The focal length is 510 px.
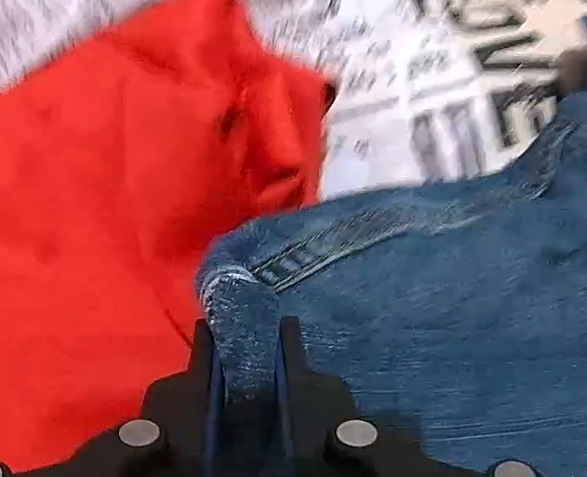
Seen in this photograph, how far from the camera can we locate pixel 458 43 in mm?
224

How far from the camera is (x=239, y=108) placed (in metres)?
0.158

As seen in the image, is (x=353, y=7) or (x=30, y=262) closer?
(x=30, y=262)

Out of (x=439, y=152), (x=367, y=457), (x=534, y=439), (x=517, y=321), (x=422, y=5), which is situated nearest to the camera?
(x=367, y=457)

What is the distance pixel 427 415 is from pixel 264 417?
5.0 centimetres

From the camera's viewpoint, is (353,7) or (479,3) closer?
(479,3)

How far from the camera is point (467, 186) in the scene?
18.4 cm

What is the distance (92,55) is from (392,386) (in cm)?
15.6

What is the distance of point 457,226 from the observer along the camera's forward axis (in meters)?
0.164

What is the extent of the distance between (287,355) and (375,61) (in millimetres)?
168

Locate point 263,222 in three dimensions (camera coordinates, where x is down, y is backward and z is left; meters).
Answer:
(-0.005, -0.157, 0.009)

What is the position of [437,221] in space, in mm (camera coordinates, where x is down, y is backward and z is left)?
(-5, -166, -48)

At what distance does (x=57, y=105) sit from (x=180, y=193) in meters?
0.068

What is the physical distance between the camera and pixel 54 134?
17.0 cm

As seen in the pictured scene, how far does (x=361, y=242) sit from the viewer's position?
0.519 feet

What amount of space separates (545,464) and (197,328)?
0.346ft

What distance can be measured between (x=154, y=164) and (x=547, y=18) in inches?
8.49

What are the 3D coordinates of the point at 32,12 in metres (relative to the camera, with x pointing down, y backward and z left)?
(-0.123, -0.232, 0.140)

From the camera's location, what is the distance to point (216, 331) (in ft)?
0.364

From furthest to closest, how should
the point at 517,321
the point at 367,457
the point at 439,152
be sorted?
the point at 439,152 > the point at 517,321 > the point at 367,457

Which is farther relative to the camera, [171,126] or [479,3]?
[479,3]

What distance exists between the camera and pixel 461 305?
0.493 ft

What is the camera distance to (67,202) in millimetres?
167
